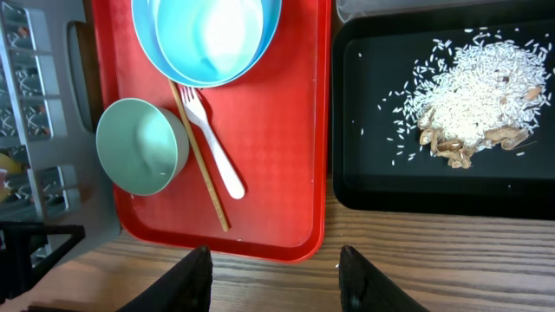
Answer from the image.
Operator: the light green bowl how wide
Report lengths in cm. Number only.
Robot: 11.5
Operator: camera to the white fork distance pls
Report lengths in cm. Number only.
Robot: 35.0
